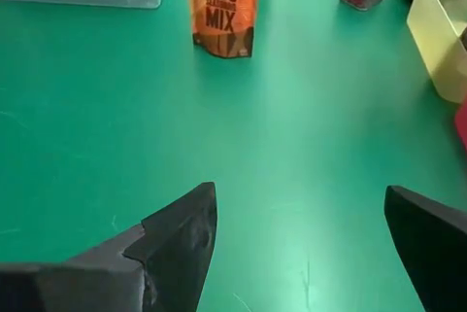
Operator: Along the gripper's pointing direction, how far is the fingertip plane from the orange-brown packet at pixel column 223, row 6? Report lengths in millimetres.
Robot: Around 260 mm
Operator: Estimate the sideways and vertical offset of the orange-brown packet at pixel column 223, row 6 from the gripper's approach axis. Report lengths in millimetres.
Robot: Left by 64 mm / up by 74 mm
